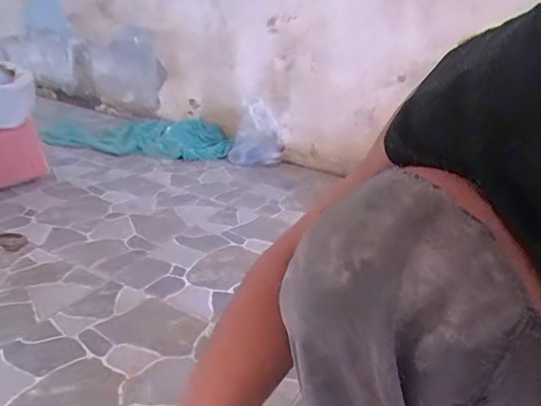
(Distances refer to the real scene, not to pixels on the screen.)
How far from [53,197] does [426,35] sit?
1.045 meters

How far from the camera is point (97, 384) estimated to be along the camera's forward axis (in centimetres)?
65.6

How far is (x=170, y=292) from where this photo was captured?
0.847 meters

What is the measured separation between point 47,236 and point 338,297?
86.8cm

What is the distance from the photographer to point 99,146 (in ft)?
4.198

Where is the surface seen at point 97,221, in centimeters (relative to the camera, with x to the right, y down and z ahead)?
(-36.5, 4.0, 101.9)

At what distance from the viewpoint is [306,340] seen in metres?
0.244

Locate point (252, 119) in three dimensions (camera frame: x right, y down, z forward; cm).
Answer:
(-5.0, -23.1, 133.5)

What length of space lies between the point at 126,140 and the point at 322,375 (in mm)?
1191

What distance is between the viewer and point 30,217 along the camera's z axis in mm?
1000

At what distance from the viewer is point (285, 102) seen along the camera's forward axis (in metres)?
1.349

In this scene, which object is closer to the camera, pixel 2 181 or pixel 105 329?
pixel 105 329

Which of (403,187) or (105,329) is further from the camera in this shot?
(105,329)

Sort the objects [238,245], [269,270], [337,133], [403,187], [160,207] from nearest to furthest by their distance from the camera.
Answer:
[403,187] → [269,270] → [238,245] → [160,207] → [337,133]

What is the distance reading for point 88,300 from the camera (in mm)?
802

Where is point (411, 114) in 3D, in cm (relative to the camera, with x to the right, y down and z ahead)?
(8.0, -5.1, 27.5)

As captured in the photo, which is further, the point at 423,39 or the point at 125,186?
the point at 423,39

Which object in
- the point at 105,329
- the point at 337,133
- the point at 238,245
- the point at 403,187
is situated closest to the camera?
the point at 403,187

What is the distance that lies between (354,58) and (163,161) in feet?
1.978

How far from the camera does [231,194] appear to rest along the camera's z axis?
1.201 meters

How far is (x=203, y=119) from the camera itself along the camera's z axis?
1457 millimetres

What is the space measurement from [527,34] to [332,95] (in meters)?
1.131

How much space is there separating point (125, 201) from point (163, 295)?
35.0cm
